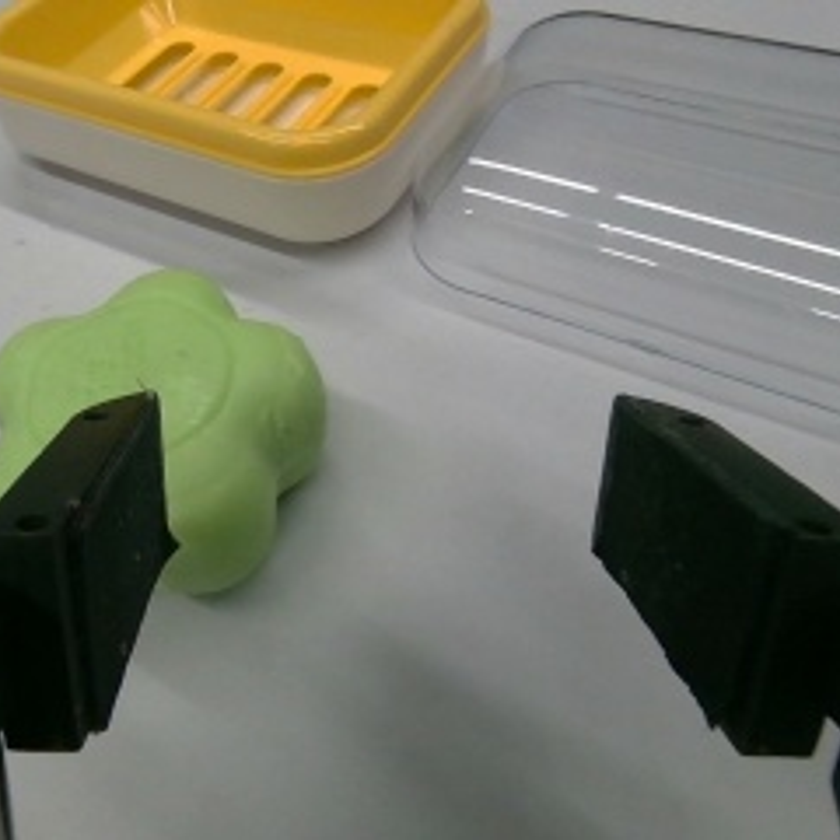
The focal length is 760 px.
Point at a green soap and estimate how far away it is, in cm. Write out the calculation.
Location: (166, 341)
Edges: (3, 350), (297, 481)
Span in pixels = √((297 - 3)² + (481 - 350)²) = 322 px
Physical span ≈ 6.2 cm
Distance = focal length × physical span / span in pixels = 760 × 6.2 / 322 = 14.6 cm
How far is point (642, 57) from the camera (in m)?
0.235
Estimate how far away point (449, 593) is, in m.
0.144
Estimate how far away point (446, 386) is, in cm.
17.2
